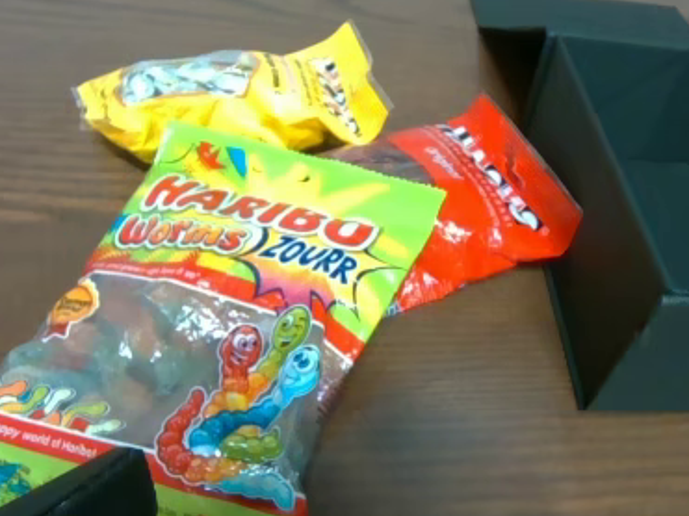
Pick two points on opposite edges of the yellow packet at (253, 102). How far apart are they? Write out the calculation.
True size ≈ 14.1 cm
Edges: (100, 131), (372, 80)
Apparent size = √((372 - 100)² + (131 - 80)²) = 277 px
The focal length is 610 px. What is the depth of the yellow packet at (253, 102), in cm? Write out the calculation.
Distance = focal length × true size / apparent size = 610 × 14.1 / 277 = 31.1 cm
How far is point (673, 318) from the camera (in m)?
0.21
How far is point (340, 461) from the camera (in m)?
0.23
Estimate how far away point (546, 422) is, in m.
0.25
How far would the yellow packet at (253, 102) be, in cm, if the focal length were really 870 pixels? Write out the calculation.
Distance = focal length × true size / apparent size = 870 × 14.1 / 277 = 44.3 cm
